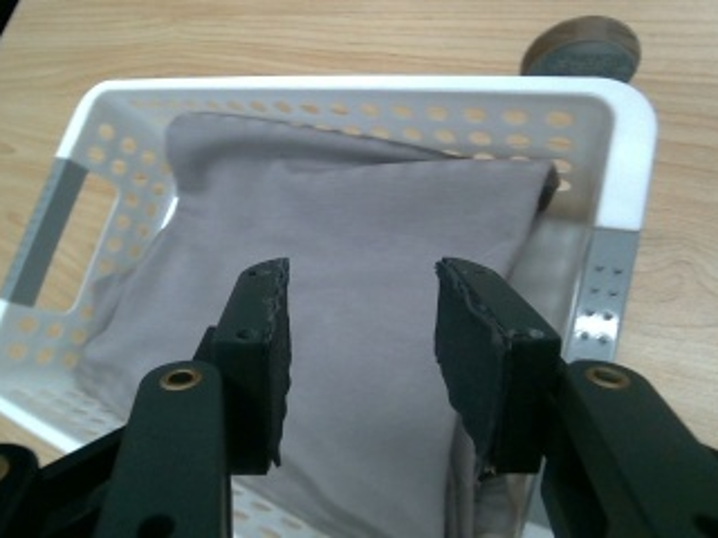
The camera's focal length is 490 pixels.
* **range to the spot at pixel <189, 189>:** 25.9 cm
* **farther one between the spot at pixel <528, 288> and the spot at pixel <463, 393>:** the spot at pixel <528, 288>
* **the spot at pixel <252, 117> range from camera:** 22.8 cm
* **distance from the spot at pixel <443, 236> to the spot at pixel <501, 503>:** 10.5 cm
* **closer one (the spot at pixel <501, 503>, the spot at pixel <321, 274>):** the spot at pixel <501, 503>
* **the spot at pixel <443, 236> depth:** 20.8 cm
* **straight-line distance the spot at pixel <463, 393> to the spot at pixel <252, 117>:** 18.0 cm
